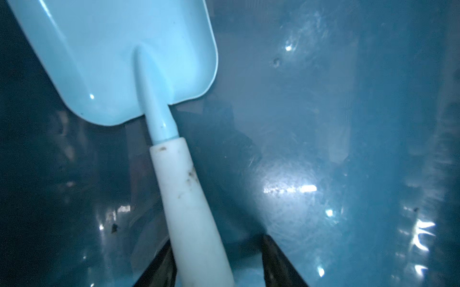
Input: How much do the fingers need to go left or right to get in line with the handle near <200, 256>?
Output: 0.4in to the left
